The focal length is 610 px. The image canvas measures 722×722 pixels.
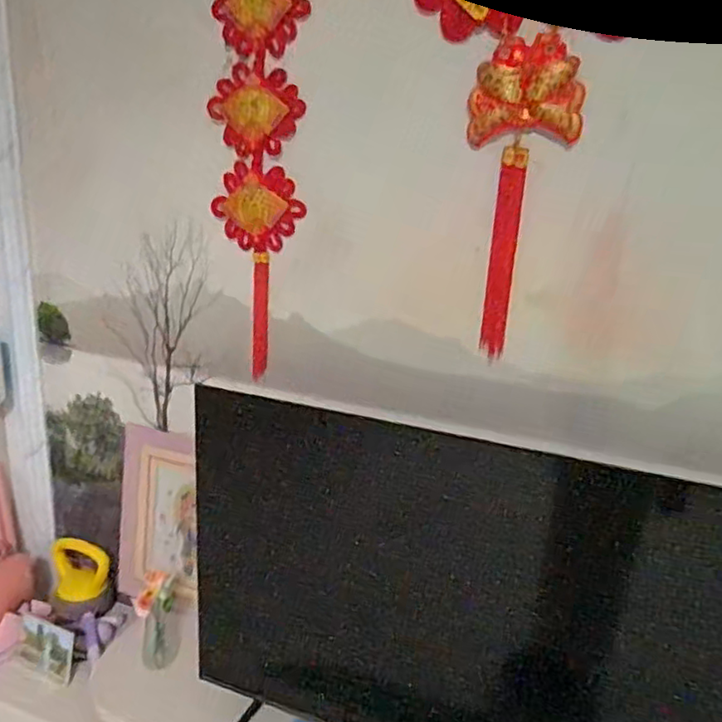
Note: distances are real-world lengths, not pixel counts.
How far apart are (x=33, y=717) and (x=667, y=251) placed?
1.87m

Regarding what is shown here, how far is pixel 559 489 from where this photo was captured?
140.7cm

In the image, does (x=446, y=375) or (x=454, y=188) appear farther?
(x=446, y=375)

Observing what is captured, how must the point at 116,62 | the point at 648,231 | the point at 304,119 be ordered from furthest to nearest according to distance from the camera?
the point at 116,62 → the point at 304,119 → the point at 648,231

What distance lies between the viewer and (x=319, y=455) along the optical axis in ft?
4.85

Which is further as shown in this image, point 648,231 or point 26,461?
point 26,461

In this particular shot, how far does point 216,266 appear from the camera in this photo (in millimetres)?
1465

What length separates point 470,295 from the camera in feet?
4.27

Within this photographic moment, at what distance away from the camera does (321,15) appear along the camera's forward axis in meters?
1.23

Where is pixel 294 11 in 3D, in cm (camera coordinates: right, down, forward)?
(-13.6, -71.0, 123.9)

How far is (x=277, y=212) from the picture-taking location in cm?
136.5

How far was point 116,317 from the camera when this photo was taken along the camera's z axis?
63.75 inches

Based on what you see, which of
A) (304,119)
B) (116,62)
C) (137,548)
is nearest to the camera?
(304,119)

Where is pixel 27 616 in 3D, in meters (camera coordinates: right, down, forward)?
(-0.882, 0.675, 1.615)

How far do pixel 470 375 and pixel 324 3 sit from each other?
0.82 metres

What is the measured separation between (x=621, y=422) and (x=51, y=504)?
1593 mm

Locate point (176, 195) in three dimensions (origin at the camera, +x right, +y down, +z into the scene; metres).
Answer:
(-0.443, -0.397, 1.465)

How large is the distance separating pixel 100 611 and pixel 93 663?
0.16 meters

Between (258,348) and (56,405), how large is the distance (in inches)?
27.49

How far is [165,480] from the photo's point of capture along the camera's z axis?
1.67 meters

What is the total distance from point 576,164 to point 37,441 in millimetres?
1617

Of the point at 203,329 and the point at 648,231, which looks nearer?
the point at 648,231

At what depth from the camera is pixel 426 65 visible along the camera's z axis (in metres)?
1.20
